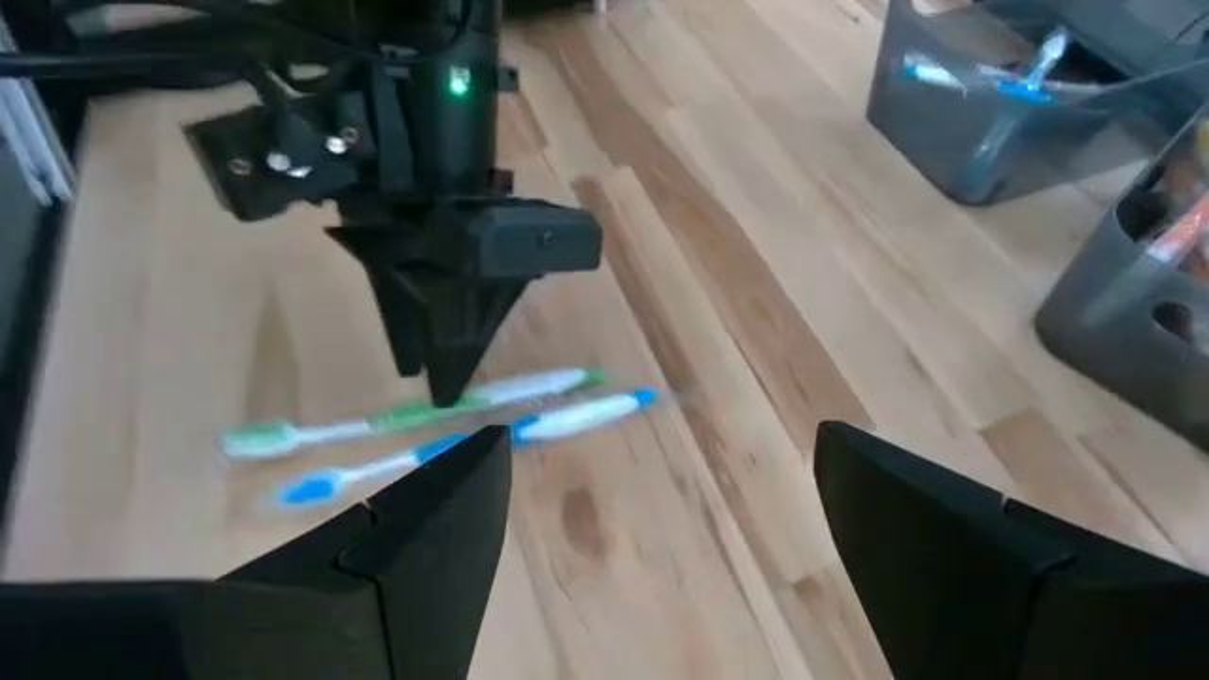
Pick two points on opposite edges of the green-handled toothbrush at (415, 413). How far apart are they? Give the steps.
Real size ≈ 19.7 cm
Edge pixels: (223, 448), (603, 379)
Size in pixels = √((603 − 223)² + (448 − 379)²) = 386 px
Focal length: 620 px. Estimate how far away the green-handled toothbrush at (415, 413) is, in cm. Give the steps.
Distance = focal length × real size ÷ size in pixels = 620 × 19.7 ÷ 386 = 31.6 cm
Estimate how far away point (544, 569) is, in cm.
27.4
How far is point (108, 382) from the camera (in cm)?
33.2
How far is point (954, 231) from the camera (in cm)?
38.5
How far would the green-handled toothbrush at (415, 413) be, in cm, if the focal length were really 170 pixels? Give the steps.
Distance = focal length × real size ÷ size in pixels = 170 × 19.7 ÷ 386 = 8.7 cm
